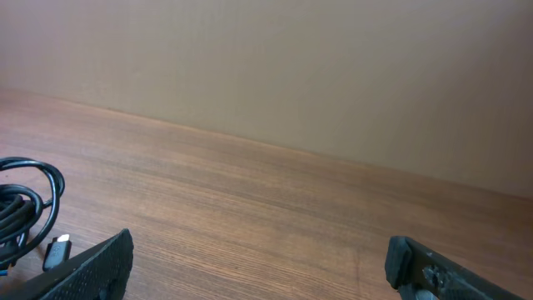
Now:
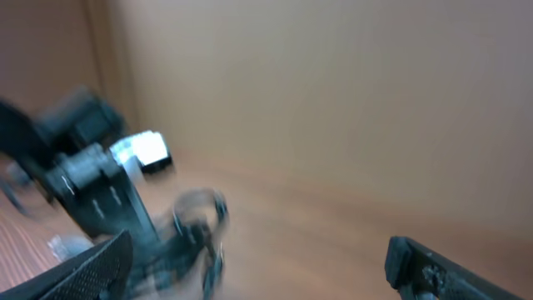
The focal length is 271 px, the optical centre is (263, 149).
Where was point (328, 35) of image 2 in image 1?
out of view
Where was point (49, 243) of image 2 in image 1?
out of view
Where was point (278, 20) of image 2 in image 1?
out of view
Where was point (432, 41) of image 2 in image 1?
out of view
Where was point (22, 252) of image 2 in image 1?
out of view
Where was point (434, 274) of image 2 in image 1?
on the gripper
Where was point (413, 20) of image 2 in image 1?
out of view
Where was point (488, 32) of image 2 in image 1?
out of view
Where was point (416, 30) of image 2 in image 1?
out of view
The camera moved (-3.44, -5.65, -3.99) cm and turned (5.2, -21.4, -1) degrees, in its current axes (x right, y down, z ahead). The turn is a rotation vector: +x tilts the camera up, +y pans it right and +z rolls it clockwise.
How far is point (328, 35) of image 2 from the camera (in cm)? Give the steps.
In image 1: out of view, so can't triangulate
Depth ≈ 48.2 cm
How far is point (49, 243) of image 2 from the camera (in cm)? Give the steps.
In image 1: out of view, so can't triangulate
Depth ≈ 43.2 cm
